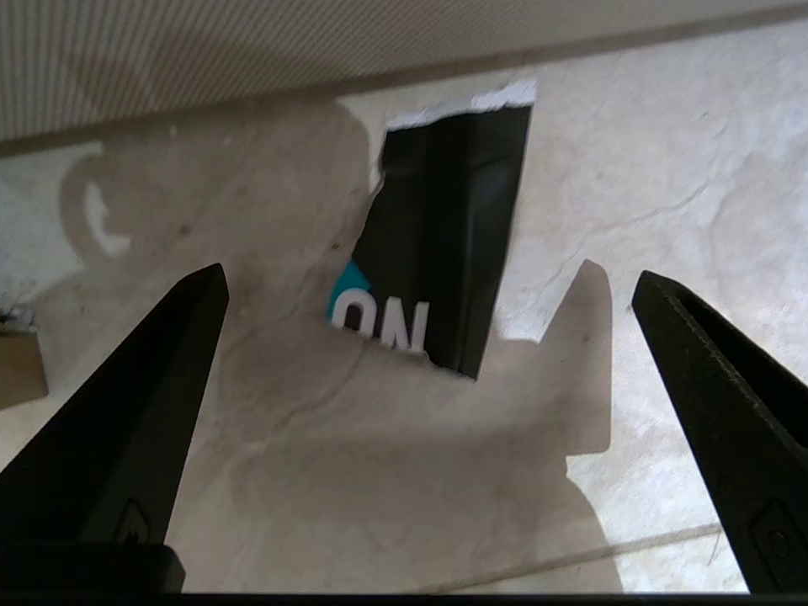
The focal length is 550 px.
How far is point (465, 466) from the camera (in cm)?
13.0
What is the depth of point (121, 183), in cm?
12.4
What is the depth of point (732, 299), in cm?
13.6
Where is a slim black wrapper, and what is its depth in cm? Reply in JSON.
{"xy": [435, 244], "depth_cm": 12.6}
